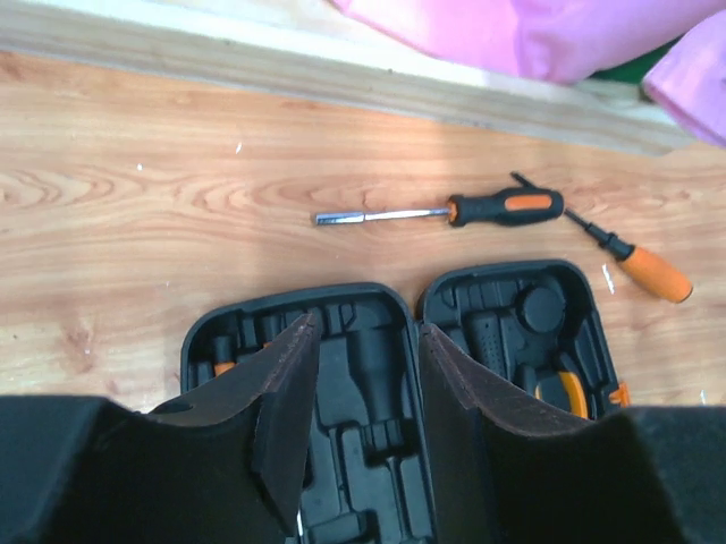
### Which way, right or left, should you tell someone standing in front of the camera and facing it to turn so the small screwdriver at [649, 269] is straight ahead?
left

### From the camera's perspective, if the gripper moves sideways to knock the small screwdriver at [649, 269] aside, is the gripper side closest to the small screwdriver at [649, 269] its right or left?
right

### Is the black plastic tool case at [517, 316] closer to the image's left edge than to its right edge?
no

